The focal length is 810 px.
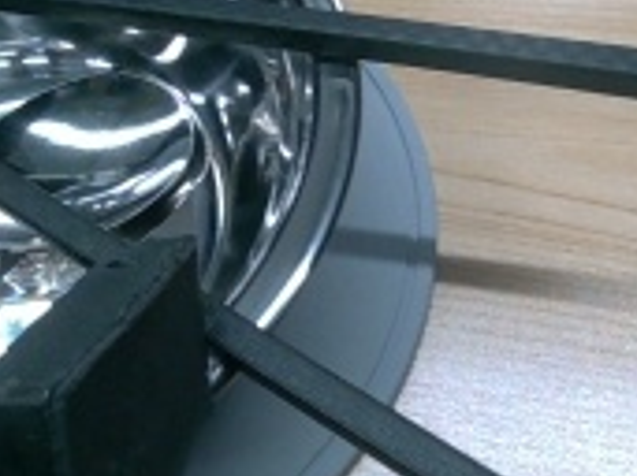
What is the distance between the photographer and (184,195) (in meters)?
0.17

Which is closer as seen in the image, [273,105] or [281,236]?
[281,236]

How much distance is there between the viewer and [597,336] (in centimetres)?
15.5

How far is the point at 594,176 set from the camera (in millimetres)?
173

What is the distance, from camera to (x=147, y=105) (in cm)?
17.2

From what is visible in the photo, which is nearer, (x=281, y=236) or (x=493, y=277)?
(x=281, y=236)

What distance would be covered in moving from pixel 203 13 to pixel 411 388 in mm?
77

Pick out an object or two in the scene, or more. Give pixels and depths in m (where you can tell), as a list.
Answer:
- shiny steel bowl (13,165)
- grey round plate (393,228): 0.166 m

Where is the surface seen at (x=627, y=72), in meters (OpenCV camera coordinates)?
(0.046, -0.025, 0.116)

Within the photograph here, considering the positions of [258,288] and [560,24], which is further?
[560,24]

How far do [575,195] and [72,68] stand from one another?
0.11 metres

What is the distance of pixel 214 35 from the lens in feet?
0.44

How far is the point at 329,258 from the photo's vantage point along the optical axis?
16.4cm

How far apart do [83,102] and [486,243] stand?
3.42 inches

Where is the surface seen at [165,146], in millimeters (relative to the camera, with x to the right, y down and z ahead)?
(-30, -19, 169)

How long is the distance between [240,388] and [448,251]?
0.167 feet

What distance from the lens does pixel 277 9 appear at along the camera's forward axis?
0.426 ft

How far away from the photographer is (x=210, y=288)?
154mm
